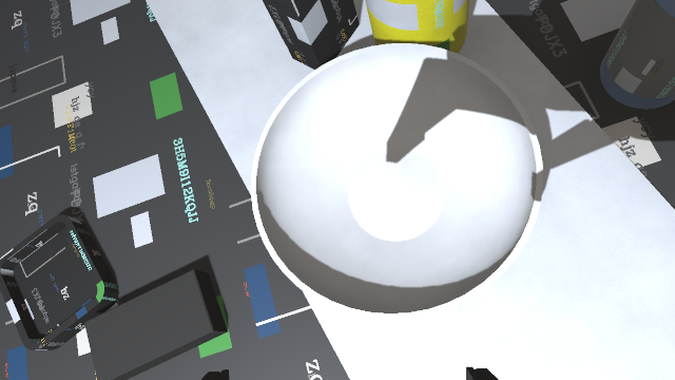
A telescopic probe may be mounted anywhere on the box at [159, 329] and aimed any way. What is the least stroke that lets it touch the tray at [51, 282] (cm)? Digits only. 0.7
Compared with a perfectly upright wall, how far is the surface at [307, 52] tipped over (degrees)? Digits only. 0
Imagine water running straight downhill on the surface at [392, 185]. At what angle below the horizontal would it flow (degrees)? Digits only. 0
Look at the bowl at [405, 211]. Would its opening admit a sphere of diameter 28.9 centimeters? no
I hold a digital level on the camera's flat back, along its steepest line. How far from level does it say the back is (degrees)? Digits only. 21
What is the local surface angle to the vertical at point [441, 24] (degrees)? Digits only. 0
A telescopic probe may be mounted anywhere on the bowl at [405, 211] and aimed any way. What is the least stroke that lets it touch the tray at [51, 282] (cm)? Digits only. 12.7
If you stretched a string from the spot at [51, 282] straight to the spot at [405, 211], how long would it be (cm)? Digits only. 25.9
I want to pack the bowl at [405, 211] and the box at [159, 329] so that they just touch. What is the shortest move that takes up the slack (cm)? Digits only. 6.1
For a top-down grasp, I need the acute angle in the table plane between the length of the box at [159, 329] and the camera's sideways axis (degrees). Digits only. 24
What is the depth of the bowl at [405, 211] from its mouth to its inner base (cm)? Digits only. 4.7
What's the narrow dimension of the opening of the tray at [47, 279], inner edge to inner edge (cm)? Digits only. 5.8
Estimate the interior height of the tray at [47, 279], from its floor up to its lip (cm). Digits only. 1.1
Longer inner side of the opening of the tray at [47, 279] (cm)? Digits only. 6.8
